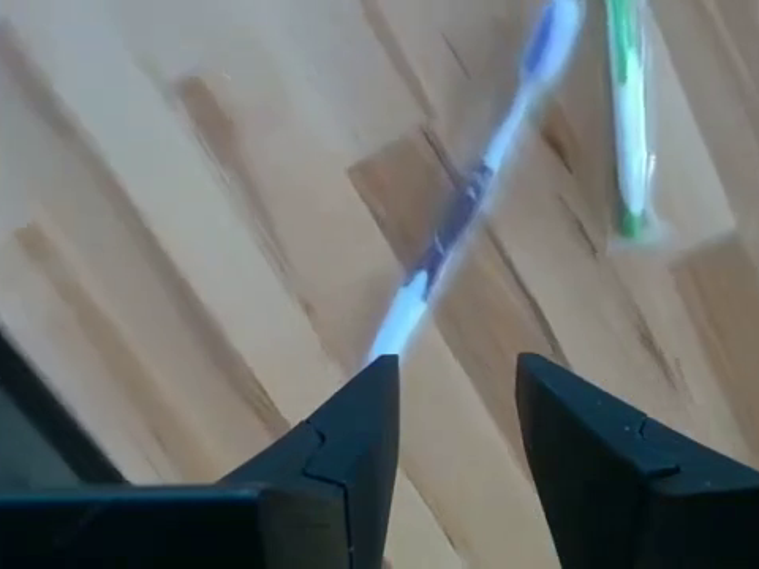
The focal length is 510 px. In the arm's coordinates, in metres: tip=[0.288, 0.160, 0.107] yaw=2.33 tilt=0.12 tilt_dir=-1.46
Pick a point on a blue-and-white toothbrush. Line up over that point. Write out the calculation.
Blue-and-white toothbrush: pixel (462, 214)
Where the gripper would land: (466, 250)
Error right in the picture ≈ -0.002 m
Error up in the picture ≈ 0.016 m
Picture right, in the arm's axes = (cos(yaw), sin(yaw)) = (cos(2.33), sin(2.33)) = (-0.688, 0.725)
Picture up, in the arm's axes = (-sin(yaw), cos(yaw)) = (-0.725, -0.688)
Move = error right × picture right + error up × picture up = -0.002 × (-0.688, 0.725) + 0.016 × (-0.725, -0.688) = (-0.010, -0.012) m
Goal = tip + move = (0.288, 0.160) + (-0.010, -0.012) = (0.278, 0.148) m
Length of the move = √((-0.010)² + (-0.012)²) = 0.016 m
Lined up to begin with (within 0.02 m)? 0.016 < 0.02, so yes
